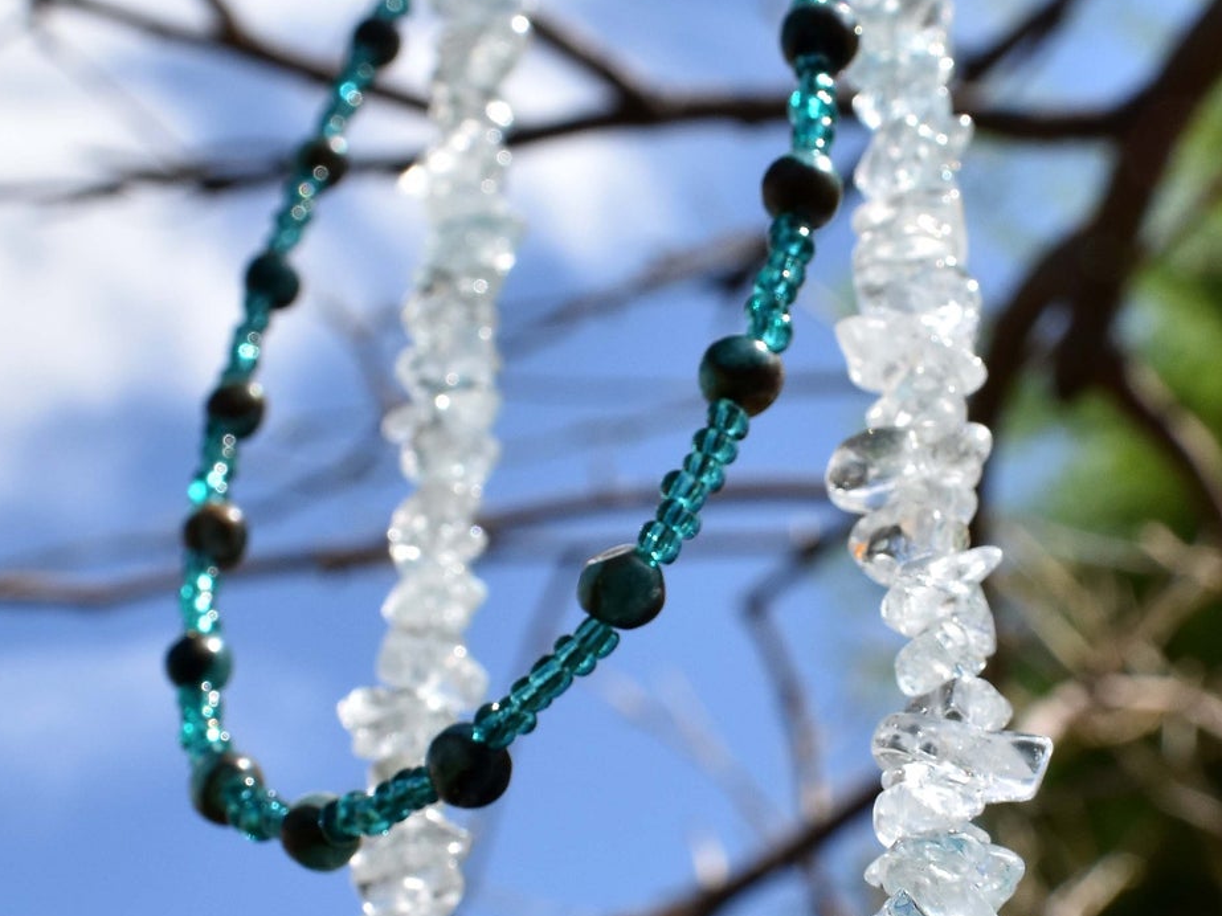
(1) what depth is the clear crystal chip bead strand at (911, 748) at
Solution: 17.8 centimeters.
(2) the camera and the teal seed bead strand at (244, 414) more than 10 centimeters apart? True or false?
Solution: true
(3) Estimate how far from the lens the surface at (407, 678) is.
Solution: 21.6 centimeters.
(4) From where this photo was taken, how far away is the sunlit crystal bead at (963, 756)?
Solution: The sunlit crystal bead at (963, 756) sits about 17.7 centimeters away.
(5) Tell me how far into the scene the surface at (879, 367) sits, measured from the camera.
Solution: The camera is 18.8 centimeters from the surface at (879, 367).
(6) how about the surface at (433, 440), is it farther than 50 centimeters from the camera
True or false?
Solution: false
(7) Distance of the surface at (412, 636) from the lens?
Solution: 21.7 centimeters or so.
